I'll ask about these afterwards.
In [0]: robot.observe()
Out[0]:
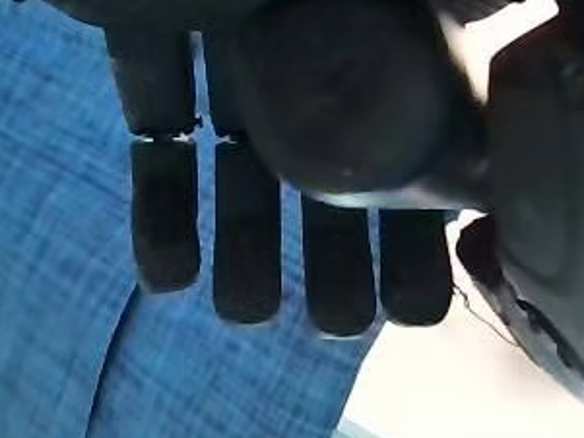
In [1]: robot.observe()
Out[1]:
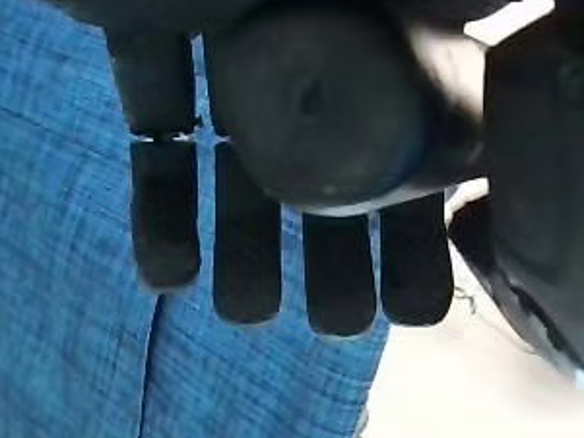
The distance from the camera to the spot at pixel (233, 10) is 3 inches.
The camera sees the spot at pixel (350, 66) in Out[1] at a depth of 3 inches.
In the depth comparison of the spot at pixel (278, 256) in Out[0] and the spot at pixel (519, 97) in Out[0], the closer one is the spot at pixel (519, 97) in Out[0].
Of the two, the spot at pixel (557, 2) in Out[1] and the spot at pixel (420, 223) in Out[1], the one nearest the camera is the spot at pixel (557, 2) in Out[1].
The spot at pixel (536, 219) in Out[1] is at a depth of 3 inches.
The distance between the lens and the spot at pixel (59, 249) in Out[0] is 12 inches.
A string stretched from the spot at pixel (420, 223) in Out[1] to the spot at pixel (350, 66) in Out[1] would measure 3 inches.
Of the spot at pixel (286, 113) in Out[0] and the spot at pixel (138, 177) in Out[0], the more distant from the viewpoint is the spot at pixel (138, 177) in Out[0].
